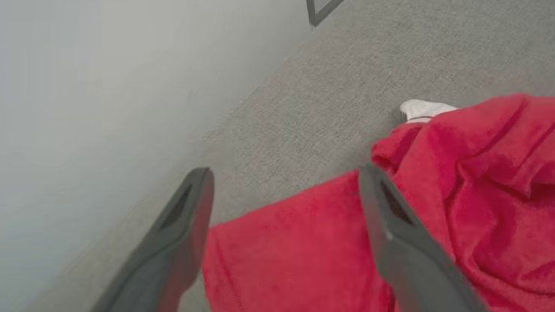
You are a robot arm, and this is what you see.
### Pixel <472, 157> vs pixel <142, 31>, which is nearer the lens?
Pixel <472, 157>.

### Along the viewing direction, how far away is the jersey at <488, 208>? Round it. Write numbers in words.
Twenty-two centimetres.

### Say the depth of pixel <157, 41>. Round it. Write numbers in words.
Thirty-eight centimetres.

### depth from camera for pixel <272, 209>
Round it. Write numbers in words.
Twenty-six centimetres.

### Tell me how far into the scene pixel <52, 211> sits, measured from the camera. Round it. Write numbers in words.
Forty-three centimetres.

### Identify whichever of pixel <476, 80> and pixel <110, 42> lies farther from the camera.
Pixel <110, 42>.

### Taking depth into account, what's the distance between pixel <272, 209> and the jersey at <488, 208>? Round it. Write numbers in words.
Fourteen centimetres.

